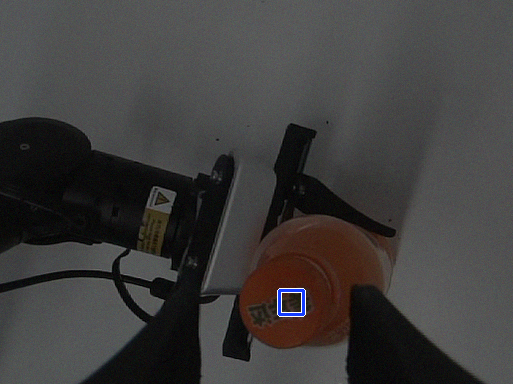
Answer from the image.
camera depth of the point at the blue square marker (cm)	15.1
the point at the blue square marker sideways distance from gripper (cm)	0.6 to the right
